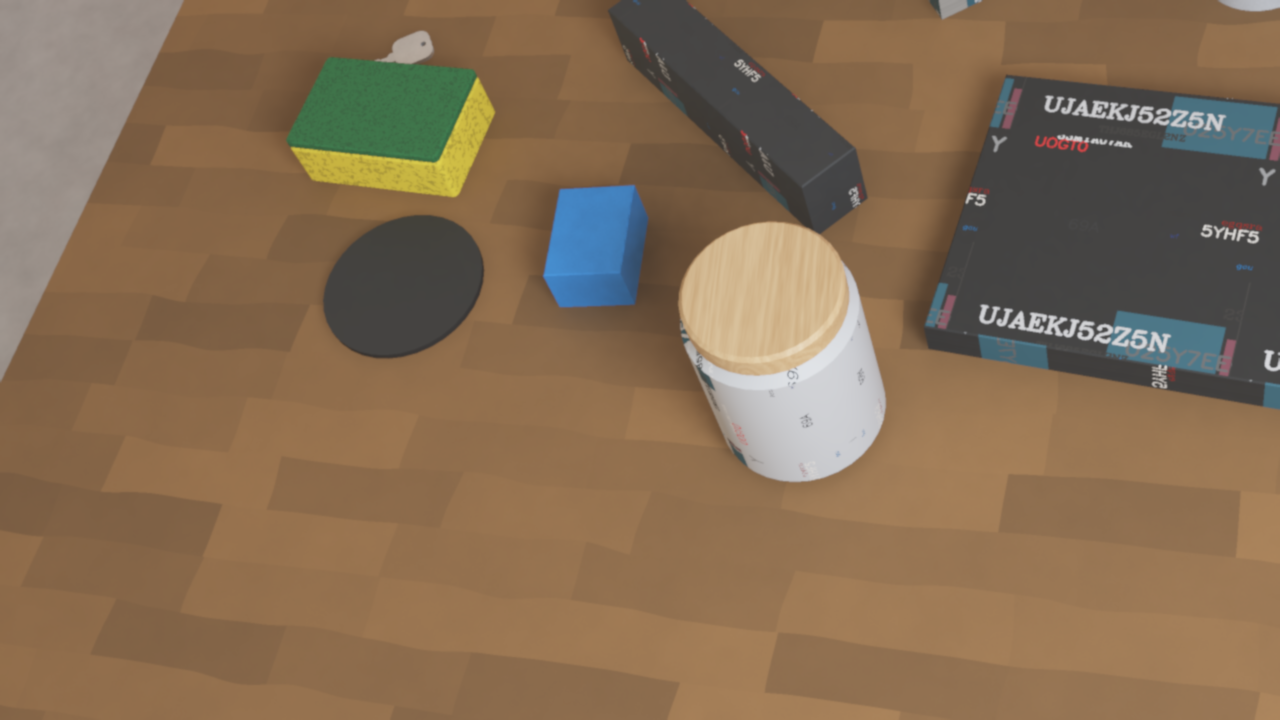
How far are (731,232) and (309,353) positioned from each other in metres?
0.301

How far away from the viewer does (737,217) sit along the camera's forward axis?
966 mm

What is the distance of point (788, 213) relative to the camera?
95.8 centimetres

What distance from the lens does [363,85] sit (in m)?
1.041

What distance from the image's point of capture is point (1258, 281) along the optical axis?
83.5cm

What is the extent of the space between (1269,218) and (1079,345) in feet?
0.381

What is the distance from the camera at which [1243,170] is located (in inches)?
34.27

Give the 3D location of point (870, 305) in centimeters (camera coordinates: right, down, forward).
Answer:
(12.3, -2.9, 91.2)

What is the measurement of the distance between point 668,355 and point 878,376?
129mm

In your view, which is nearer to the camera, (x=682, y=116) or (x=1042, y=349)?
(x=1042, y=349)

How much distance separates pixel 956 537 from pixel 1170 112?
0.852ft

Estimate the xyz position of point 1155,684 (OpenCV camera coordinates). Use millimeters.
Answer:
(231, 145, 767)

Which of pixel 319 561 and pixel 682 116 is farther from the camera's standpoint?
pixel 682 116

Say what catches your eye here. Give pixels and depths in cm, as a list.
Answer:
- coaster [403,286]: 99.6 cm
- block [596,246]: 93.9 cm

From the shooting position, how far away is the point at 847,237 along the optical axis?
93.9cm

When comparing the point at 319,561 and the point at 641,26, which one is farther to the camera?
the point at 641,26

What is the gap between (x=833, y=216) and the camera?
0.940 metres

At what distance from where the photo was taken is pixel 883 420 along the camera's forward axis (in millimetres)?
873
